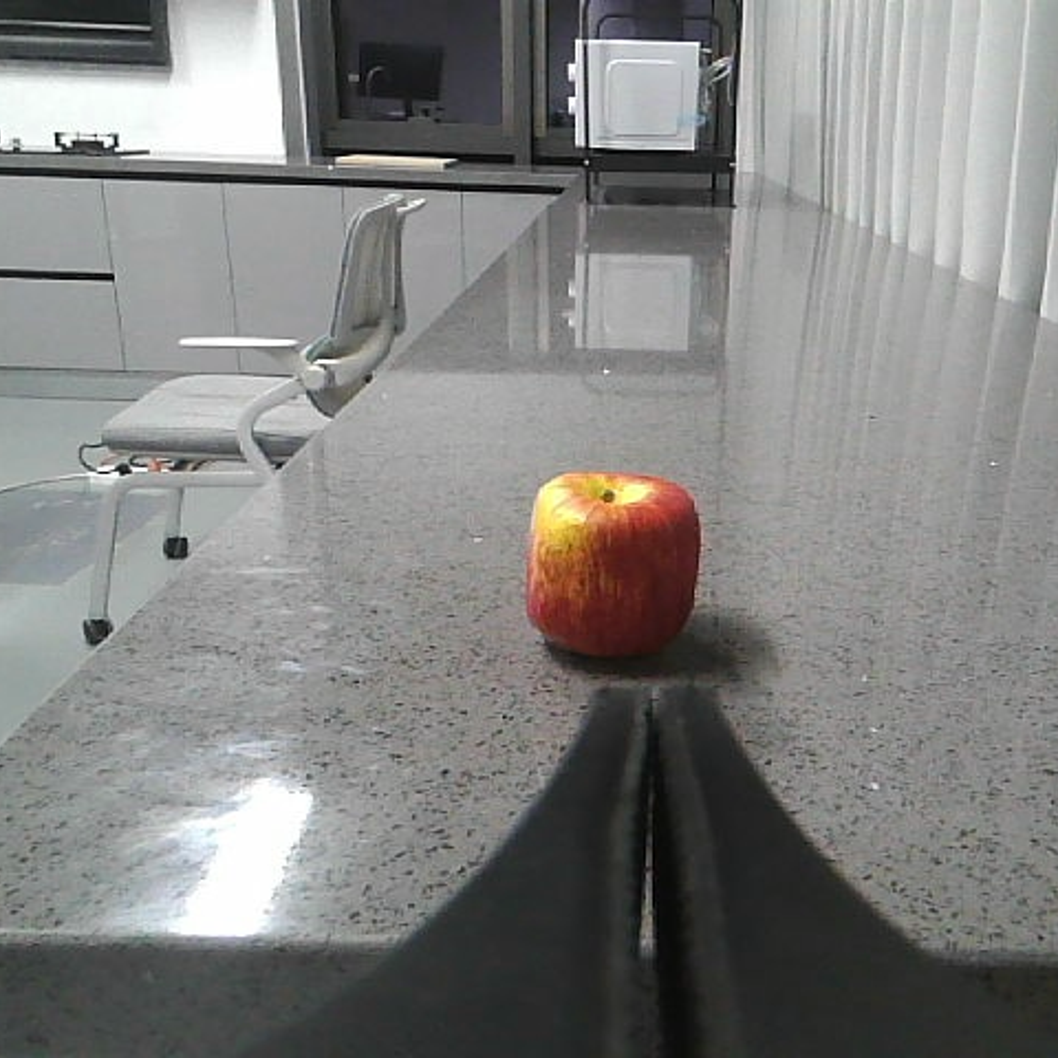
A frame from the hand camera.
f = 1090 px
Tell me if the apple would slide into a 90 millimetres opening without touching the sides. (yes/no)
=> yes
How far away from the viewer does the apple sit?
=> 396 millimetres
